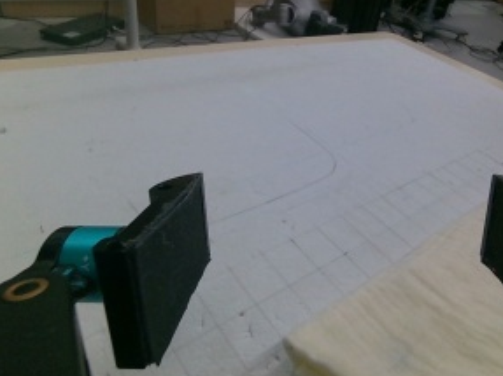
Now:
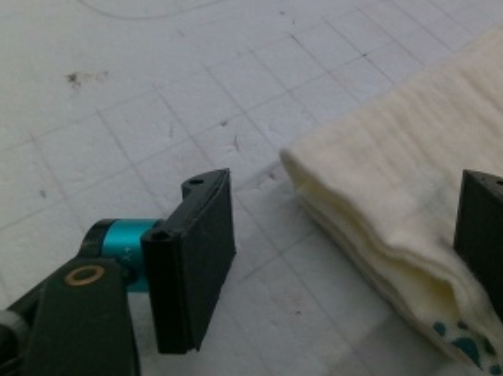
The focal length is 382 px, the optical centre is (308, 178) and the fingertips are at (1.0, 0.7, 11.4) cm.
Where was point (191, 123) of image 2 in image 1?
[218, 314]
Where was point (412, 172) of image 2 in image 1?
[379, 344]
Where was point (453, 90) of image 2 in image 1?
[405, 284]
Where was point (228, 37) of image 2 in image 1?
[245, 242]
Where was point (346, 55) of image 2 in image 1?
[331, 254]
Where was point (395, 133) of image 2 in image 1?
[363, 317]
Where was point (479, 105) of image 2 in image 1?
[425, 295]
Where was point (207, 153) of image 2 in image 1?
[229, 339]
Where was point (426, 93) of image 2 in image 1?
[385, 288]
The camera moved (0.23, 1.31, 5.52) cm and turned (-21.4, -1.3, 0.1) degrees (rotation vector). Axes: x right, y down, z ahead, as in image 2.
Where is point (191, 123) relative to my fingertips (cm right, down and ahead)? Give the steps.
In image 1: (218, 314)
Lens distortion: small
Without the rotation = (218, 314) rotated by (21.4, 1.3, -0.1) degrees = (232, 166)
Parallax in y = 166 - 123 = 43 px
Pixels from centre = 166 - 178 = -12 px
Depth = (focal length * move down - pixels from centre * move ahead) / parallax = (382 * 1.31 - (-12) * 5.52) / 43 = (500.42 - (-66.24)) / 43 = 566.66 / 43 = 13.2 cm
Right of the camera = (x - centre x) * depth / focal length = (191 - 308) * 13.2 / 382 = -4.0 cm
Down from the camera = (y - centre y) * depth / focal length = (123 - 178) * 13.2 / 382 = -1.9 cm
Offset = (right, down, depth) - fingertips = (-4.0, -1.9, 13.2) - (1.0, 0.7, 11.4) = (-5.0, -2.6, 1.8) cm
Between the fingers? no
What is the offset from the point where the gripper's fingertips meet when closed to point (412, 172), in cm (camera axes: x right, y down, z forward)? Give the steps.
In image 1: (379, 344)
Lens distortion: too large to triangulate
Estimated depth ~ 11.2 cm
Right of the camera = (x - centre x) * depth / focal length = (412 - 308) * 11.2 / 382 = 3.0 cm
Down from the camera = (y - centre y) * depth / focal length = (172 - 178) * 11.2 / 382 = -0.2 cm
Offset = (right, down, depth) - fingertips = (3.0, -0.2, 11.2) - (1.0, 0.7, 11.4) = (2.0, -0.9, -0.2) cm
Between the fingers? maybe
